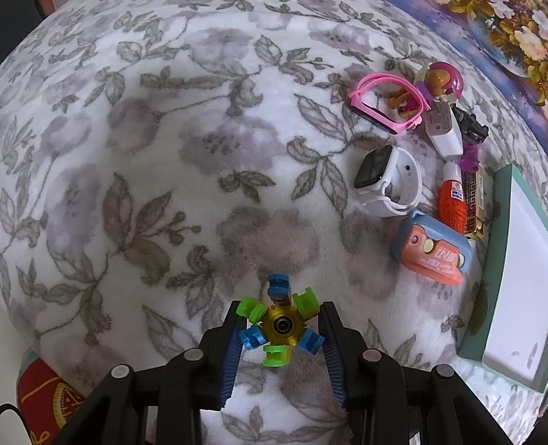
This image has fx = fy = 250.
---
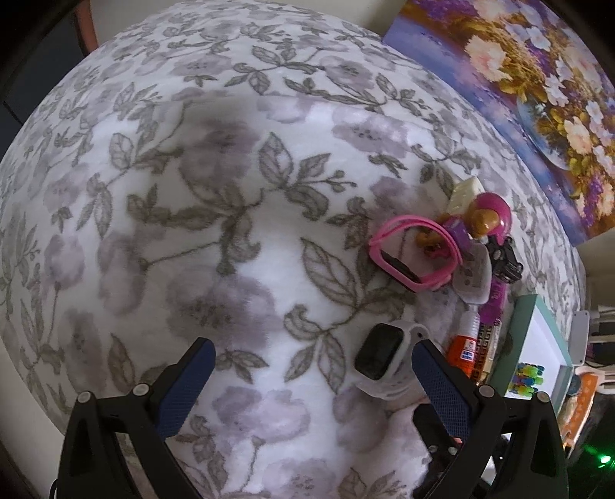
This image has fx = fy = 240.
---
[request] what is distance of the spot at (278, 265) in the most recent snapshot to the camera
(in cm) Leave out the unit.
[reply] 15.1
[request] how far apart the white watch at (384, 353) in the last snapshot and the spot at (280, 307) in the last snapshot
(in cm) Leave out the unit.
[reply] 7.1
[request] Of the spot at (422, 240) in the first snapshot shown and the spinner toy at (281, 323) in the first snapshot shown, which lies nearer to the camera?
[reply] spinner toy at (281, 323) in the first snapshot shown
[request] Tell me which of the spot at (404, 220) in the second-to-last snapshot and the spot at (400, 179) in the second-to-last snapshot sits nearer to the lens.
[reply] spot at (404, 220) in the second-to-last snapshot
